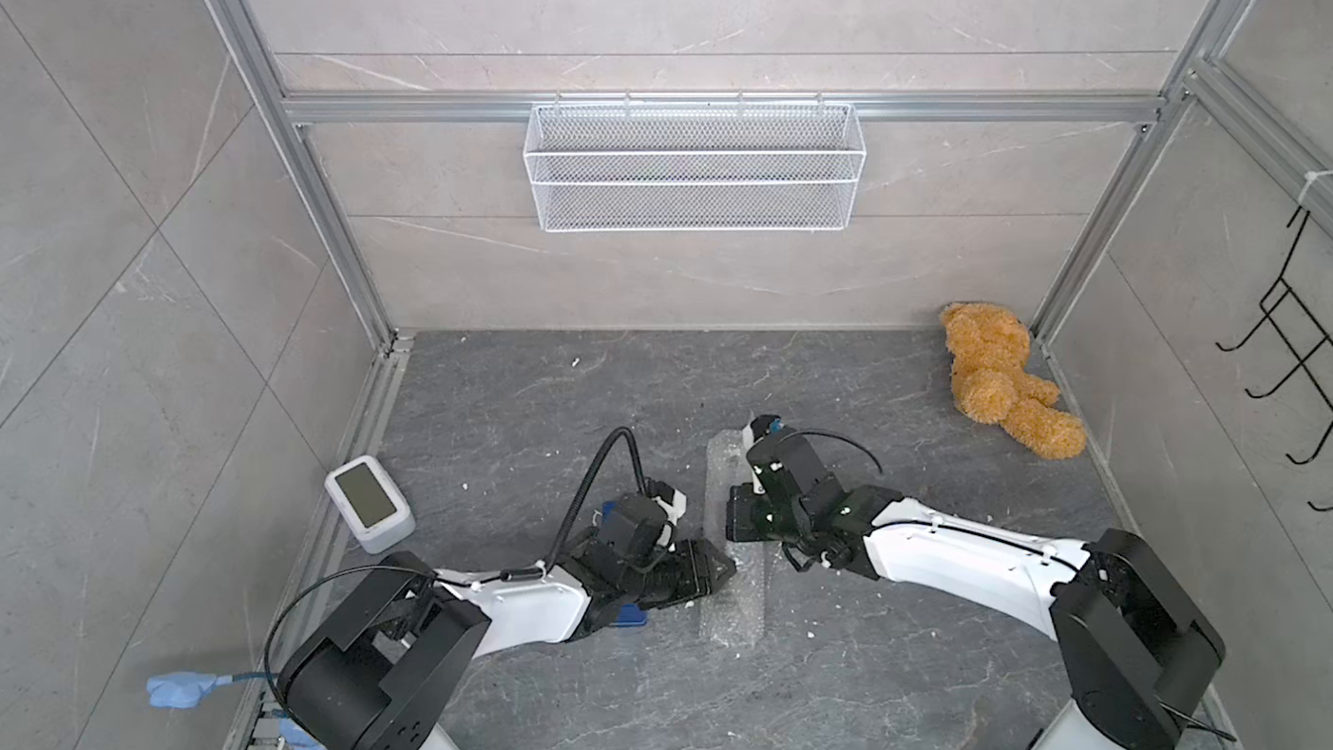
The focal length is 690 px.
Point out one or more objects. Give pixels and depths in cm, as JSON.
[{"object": "brown teddy bear", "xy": [988, 344], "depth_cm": 110.3}]
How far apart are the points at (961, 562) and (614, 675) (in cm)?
48.3
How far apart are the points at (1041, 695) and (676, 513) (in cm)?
49.8
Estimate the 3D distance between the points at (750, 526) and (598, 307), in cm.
58.3
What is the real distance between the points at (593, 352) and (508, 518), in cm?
34.1
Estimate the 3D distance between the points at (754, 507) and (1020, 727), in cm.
41.8
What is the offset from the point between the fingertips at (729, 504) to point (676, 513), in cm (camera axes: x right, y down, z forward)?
-6.9, 0.6, -3.7
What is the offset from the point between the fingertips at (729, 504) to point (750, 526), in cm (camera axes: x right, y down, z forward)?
1.7, 0.9, -10.0
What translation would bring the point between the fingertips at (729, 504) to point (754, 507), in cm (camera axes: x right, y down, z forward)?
2.2, -1.4, -10.7
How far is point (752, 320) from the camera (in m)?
1.25
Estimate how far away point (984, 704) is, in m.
0.84
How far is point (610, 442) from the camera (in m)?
0.76
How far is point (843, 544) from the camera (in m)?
0.65
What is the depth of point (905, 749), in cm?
80.8
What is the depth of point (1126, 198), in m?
1.03
